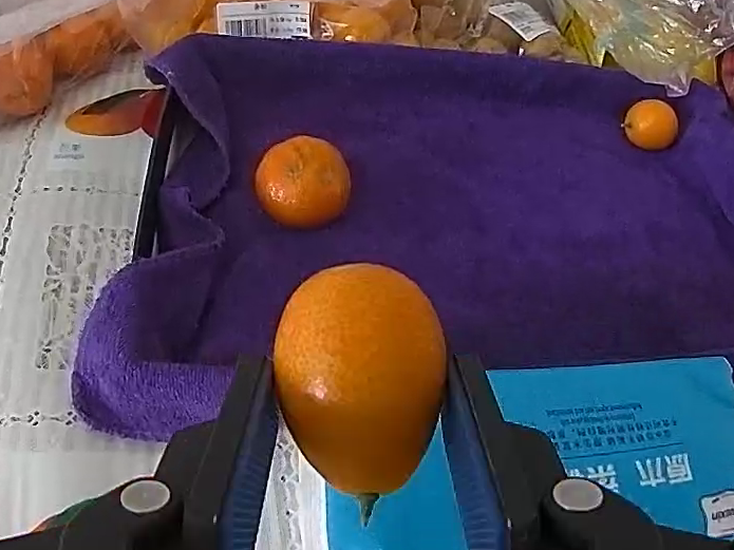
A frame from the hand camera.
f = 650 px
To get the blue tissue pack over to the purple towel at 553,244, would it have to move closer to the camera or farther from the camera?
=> Farther.
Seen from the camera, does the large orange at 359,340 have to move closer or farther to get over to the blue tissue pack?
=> Farther.
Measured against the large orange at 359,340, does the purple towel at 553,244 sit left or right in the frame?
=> Right.
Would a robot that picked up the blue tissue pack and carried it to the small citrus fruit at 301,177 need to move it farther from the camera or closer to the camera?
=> Farther.
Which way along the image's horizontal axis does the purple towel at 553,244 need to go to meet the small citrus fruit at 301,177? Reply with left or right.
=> Left.
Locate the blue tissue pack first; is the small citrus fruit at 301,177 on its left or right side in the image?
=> Left.
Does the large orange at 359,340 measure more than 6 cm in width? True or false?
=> False.
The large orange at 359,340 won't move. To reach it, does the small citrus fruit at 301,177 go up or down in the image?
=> Down.
